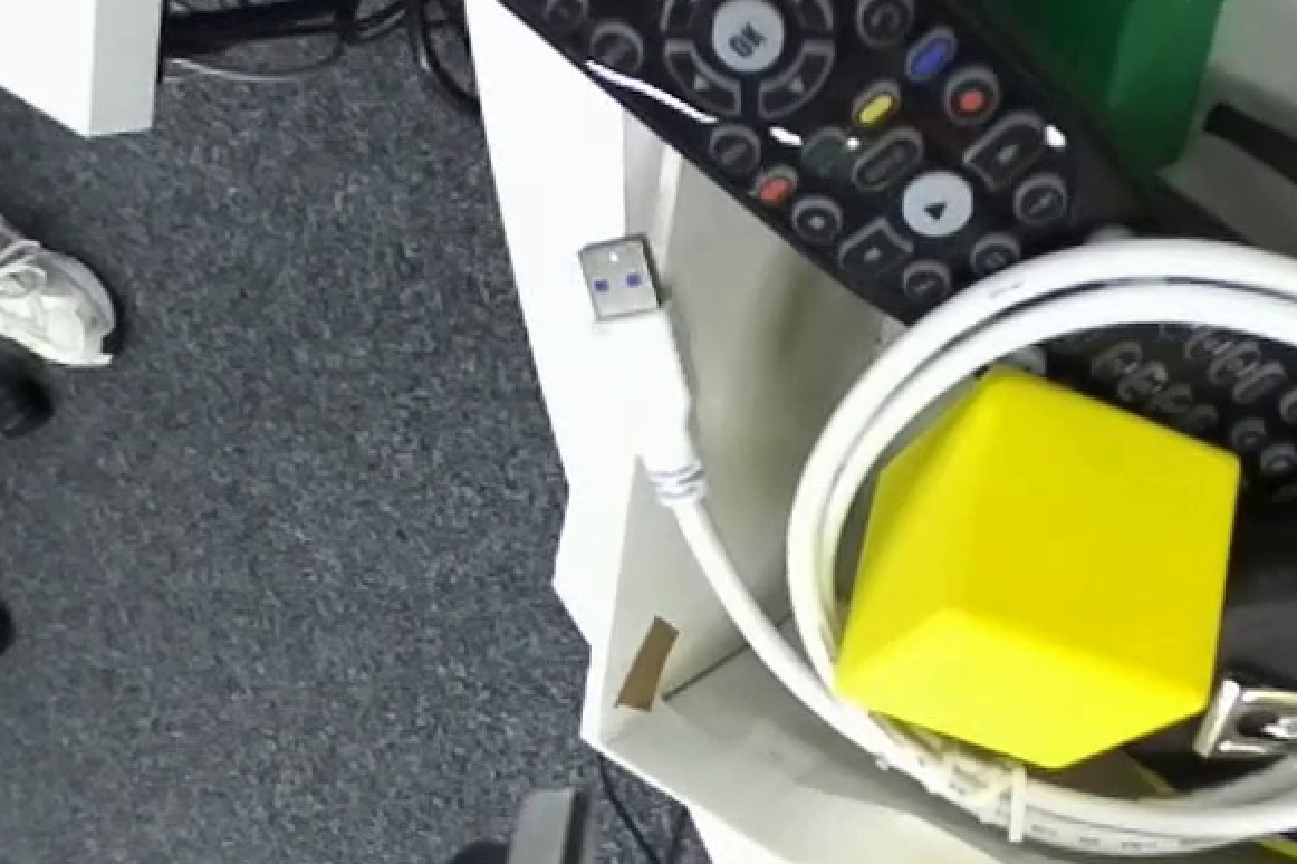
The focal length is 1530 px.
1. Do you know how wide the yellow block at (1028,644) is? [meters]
I'd put it at 0.063 m.
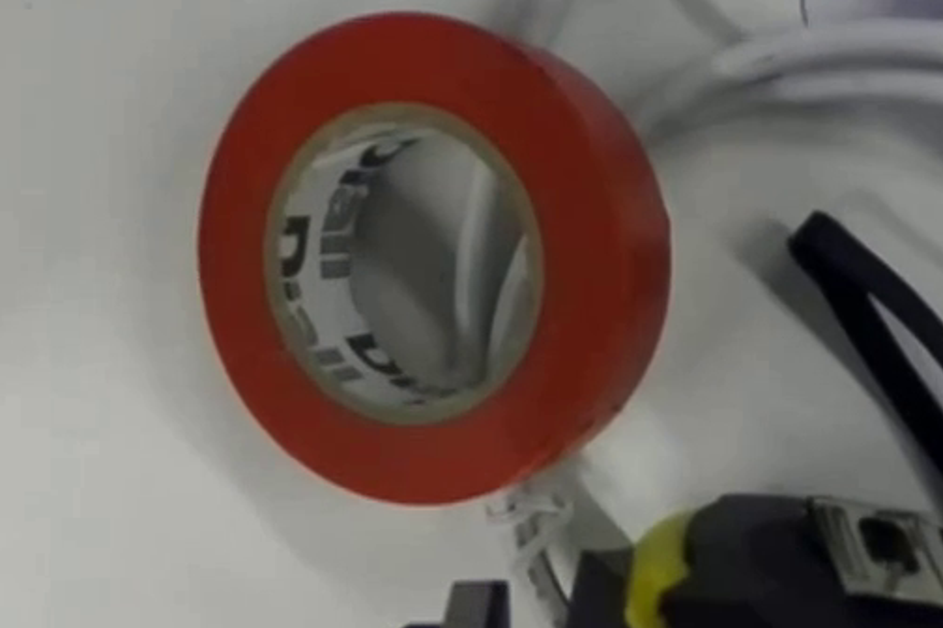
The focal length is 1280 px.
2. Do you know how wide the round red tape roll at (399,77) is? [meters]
I'd put it at 0.067 m.
